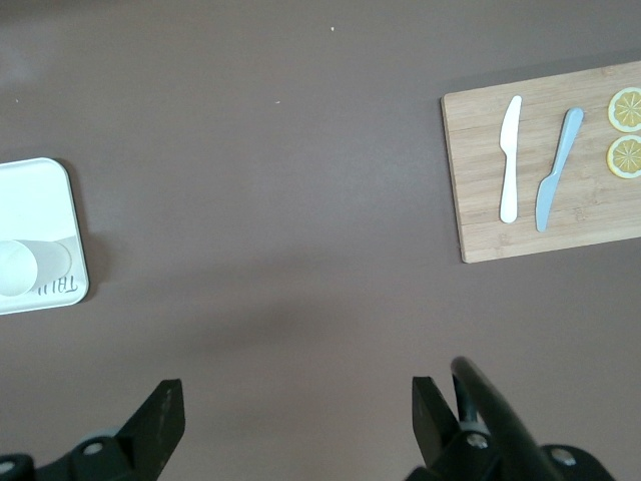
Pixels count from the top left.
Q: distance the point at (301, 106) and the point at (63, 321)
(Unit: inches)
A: Around 19.1 in.
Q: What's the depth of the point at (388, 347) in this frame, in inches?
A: Roughly 22.7 in from the viewpoint.
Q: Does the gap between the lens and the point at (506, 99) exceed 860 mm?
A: no
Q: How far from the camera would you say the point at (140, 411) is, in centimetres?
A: I'd estimate 12.3 cm.
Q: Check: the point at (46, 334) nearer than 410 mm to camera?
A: no
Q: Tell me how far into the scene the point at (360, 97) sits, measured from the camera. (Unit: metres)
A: The point at (360, 97) sits about 0.548 m away.
